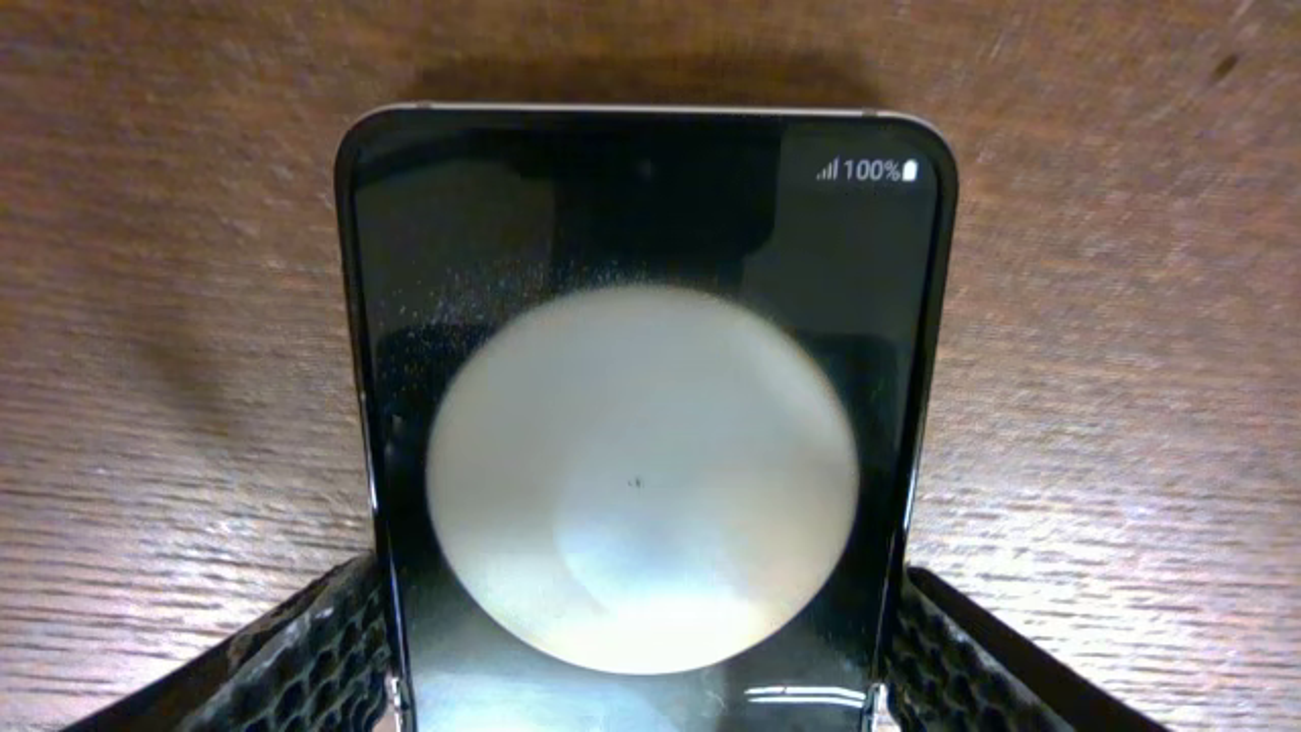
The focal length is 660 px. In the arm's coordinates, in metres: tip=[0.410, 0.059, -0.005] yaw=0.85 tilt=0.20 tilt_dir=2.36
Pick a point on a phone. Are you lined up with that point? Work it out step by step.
Phone: pixel (521, 204)
Spot straight below the gripper: (645, 600)
Error right in the picture ≈ -0.013 m
Error up in the picture ≈ 0.056 m
Picture right, in the arm's axes = (cos(yaw), sin(yaw)) = (cos(0.85), sin(0.85)) = (0.660, 0.751)
Picture up, in the arm's axes = (-sin(yaw), cos(yaw)) = (-0.751, 0.660)
Move = error right · picture right + error up · picture up = -0.013 · (0.660, 0.751) + 0.056 · (-0.751, 0.660) = (-0.051, 0.027) m
Goal = tip + move = (0.410, 0.059) + (-0.051, 0.027) = (0.359, 0.086) m
Length of the move = √((-0.051)² + 0.027²) = 0.058 m
Lined up (within 0.02 m)? 0.058 ≥ 0.02, so no
